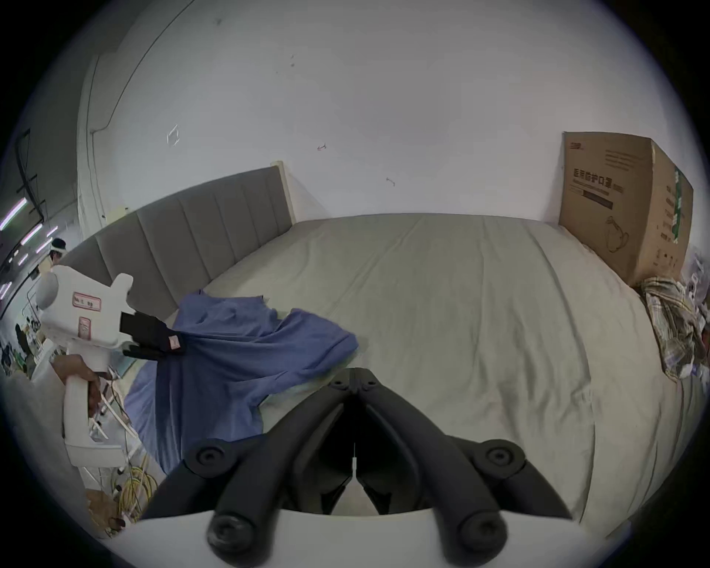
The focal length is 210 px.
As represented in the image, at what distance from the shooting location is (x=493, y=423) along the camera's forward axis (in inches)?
7.19

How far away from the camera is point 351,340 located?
0.326 m

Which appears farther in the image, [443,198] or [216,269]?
[443,198]

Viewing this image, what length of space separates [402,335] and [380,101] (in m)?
1.012

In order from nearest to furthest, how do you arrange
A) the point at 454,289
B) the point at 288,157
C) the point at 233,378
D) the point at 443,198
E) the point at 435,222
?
the point at 233,378, the point at 454,289, the point at 435,222, the point at 443,198, the point at 288,157

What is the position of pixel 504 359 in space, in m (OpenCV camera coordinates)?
(0.228, 0.114, 0.253)

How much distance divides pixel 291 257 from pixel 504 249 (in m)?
0.707

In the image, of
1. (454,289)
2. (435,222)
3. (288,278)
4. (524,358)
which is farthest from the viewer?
(435,222)

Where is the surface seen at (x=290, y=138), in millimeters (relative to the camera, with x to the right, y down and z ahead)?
(-352, -802, 935)

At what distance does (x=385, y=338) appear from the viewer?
33.9 centimetres

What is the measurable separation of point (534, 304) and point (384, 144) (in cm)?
90.9

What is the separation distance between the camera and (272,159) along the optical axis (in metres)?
1.032

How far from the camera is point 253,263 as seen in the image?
0.737 m

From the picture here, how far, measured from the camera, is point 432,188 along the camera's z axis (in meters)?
0.899

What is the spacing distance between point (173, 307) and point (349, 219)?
85.8cm

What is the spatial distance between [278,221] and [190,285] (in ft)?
1.909

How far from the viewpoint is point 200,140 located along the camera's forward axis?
3.402 ft

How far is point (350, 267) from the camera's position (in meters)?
0.574

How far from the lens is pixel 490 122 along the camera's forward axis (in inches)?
24.68

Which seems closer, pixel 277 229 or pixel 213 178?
pixel 277 229

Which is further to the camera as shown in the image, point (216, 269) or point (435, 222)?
point (435, 222)

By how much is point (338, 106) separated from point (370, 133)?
22.1cm

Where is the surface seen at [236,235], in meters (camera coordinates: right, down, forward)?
(-0.495, -0.208, 0.776)
